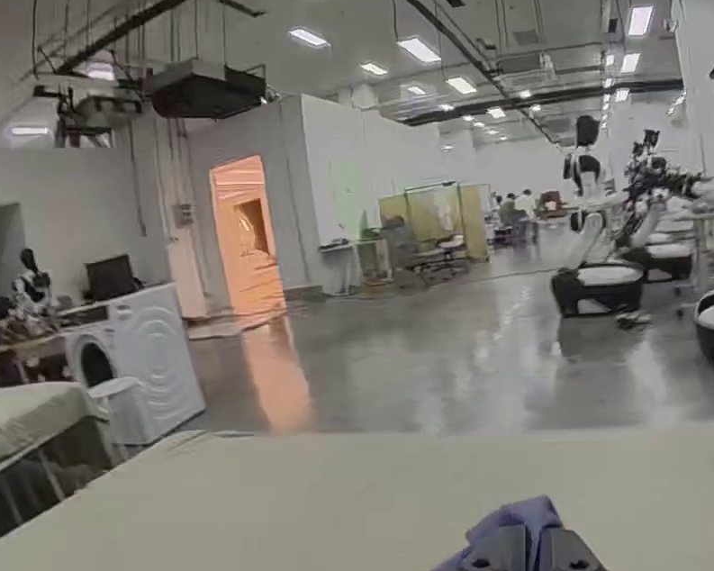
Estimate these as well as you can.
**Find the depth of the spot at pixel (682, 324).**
295.7 centimeters

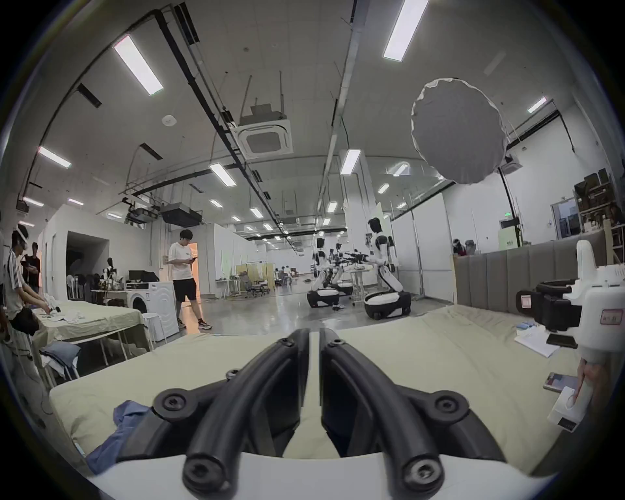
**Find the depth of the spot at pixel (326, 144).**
600.6 centimeters

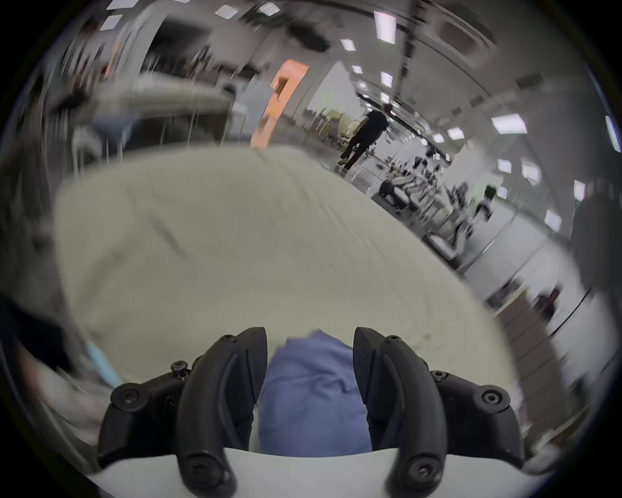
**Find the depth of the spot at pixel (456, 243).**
224.2 centimeters

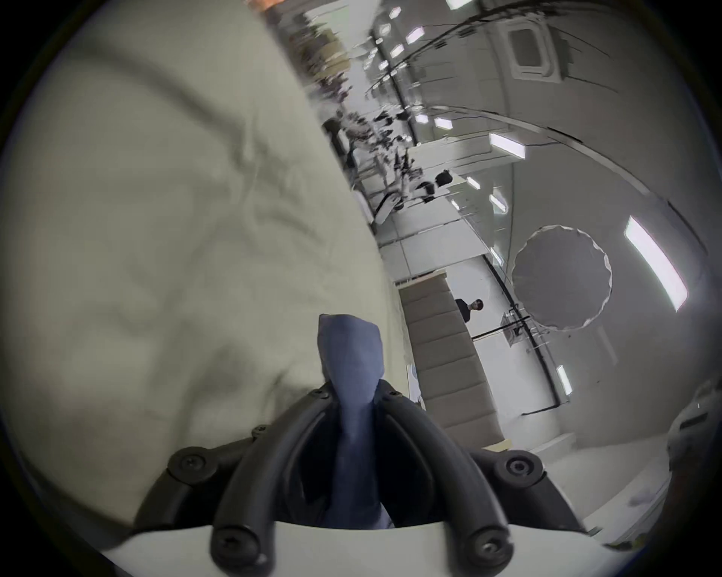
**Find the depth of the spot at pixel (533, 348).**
517.9 centimeters

